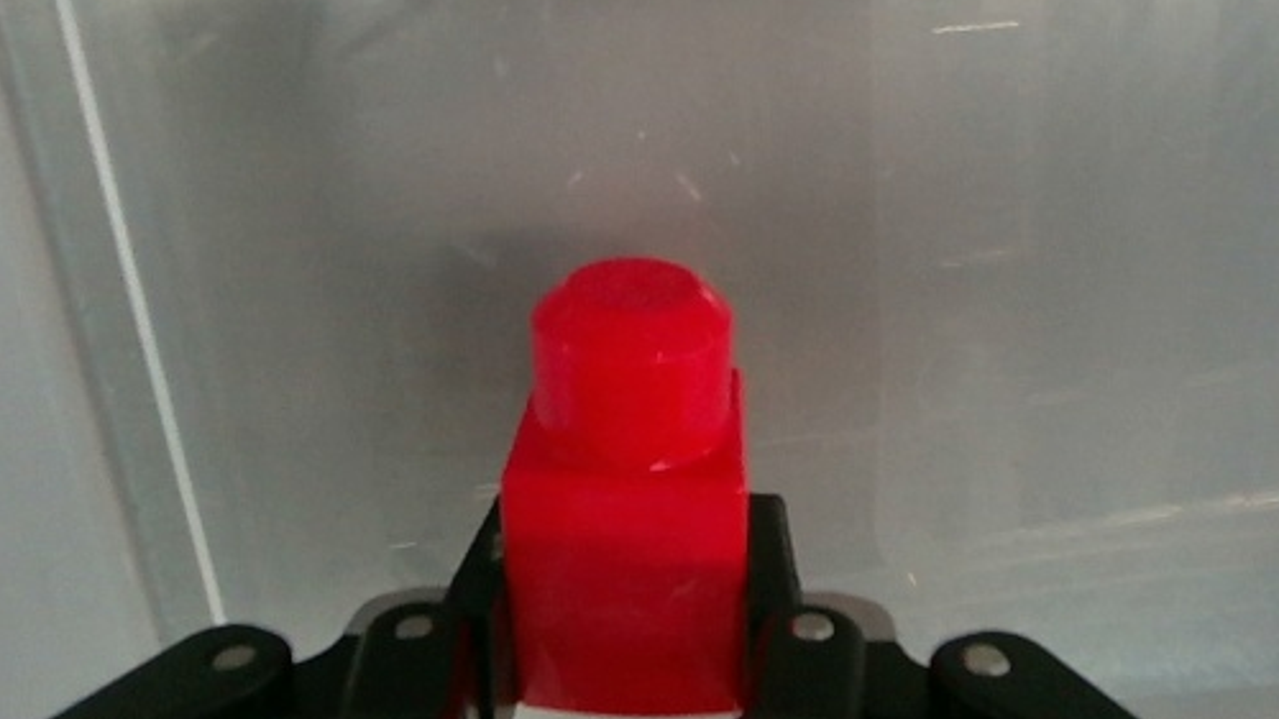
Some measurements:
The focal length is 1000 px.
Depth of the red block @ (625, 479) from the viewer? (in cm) 12.2 cm.
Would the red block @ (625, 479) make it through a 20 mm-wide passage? No.
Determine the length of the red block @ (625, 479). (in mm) 60 mm.
